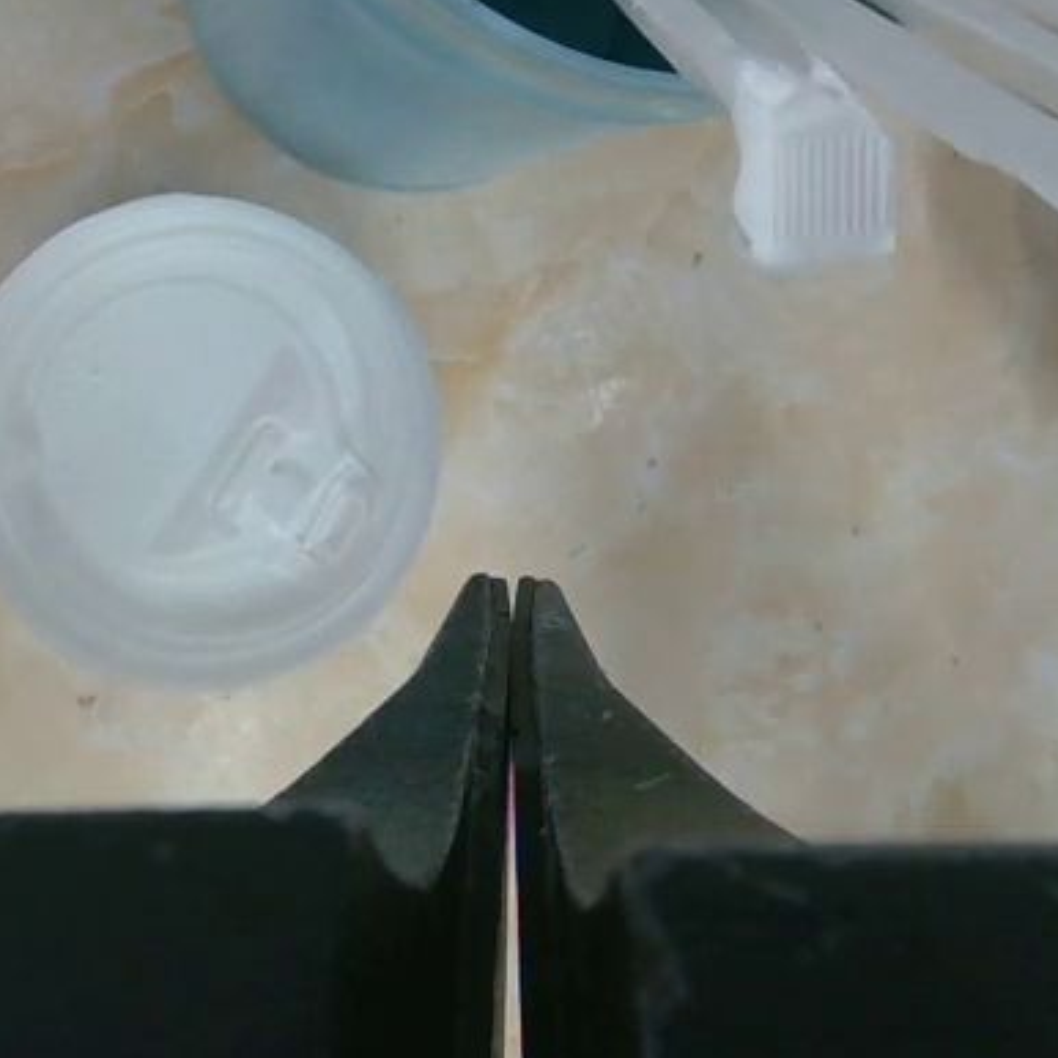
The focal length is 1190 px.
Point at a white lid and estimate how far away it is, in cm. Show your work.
Location: (190, 401)
Endpoints: (193, 198), (193, 686)
Size in pixels = 686 - 198 = 488 px
Actual size ≈ 9.8 cm
Distance = focal length · actual size / size in pixels = 1190 · 9.8 / 488 = 23.9 cm
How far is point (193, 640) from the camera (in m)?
0.243
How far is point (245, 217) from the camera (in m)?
0.229
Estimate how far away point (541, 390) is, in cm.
30.3
